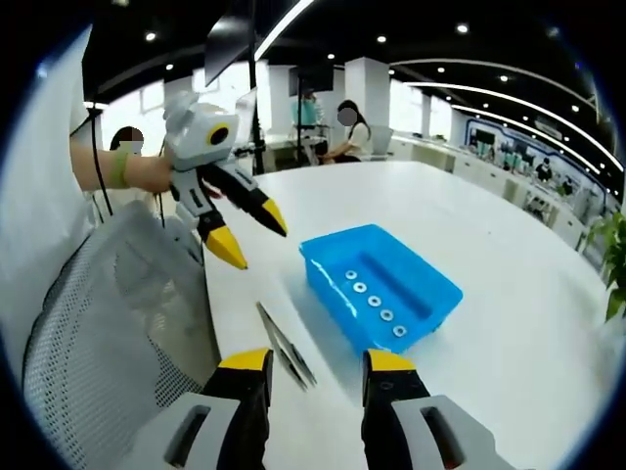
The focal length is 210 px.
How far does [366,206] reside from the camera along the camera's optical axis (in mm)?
477

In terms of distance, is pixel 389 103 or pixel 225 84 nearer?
pixel 225 84

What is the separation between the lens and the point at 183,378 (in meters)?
0.14

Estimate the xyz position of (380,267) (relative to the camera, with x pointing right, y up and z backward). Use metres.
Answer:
(0.093, -0.025, -0.283)

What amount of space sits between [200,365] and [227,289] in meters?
0.11

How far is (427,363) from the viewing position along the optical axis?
6.65 inches

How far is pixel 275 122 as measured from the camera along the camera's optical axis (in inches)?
139.19

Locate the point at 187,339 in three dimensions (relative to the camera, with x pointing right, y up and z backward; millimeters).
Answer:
(-144, -100, -184)

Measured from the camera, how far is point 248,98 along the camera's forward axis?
0.66 m

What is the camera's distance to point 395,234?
0.37 m

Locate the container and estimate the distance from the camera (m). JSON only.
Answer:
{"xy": [337, 305], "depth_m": 0.202}

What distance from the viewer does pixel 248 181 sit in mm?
234

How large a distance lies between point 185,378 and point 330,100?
15.906 ft

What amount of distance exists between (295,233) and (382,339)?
0.24 meters

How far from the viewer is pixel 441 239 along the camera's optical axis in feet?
1.19

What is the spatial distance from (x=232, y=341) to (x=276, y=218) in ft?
0.48

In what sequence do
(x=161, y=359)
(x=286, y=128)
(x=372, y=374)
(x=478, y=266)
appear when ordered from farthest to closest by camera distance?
(x=286, y=128) → (x=478, y=266) → (x=161, y=359) → (x=372, y=374)

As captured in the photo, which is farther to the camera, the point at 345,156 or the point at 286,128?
the point at 286,128
